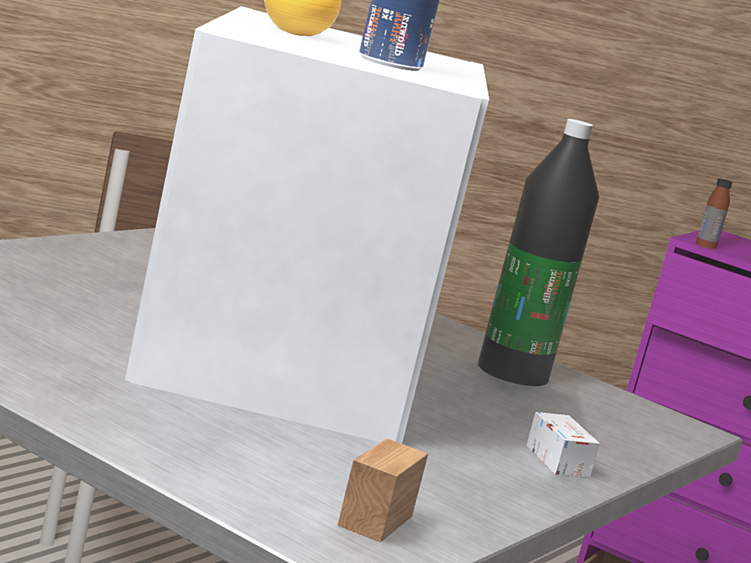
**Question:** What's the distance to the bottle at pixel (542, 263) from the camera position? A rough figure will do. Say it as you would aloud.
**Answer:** One hundred seventy-five centimetres

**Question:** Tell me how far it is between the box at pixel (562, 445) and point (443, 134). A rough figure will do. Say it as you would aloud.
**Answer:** Thirty-four centimetres

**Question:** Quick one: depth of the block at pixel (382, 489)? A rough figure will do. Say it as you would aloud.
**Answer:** One hundred twenty-six centimetres

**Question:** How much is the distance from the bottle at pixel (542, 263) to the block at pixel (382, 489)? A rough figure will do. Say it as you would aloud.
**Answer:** Fifty-six centimetres

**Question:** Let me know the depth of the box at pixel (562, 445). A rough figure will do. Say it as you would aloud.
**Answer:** One hundred fifty-one centimetres

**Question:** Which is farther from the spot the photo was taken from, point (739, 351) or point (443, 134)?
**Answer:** Point (739, 351)

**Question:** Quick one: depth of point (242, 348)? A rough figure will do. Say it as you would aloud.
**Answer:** One hundred forty-eight centimetres

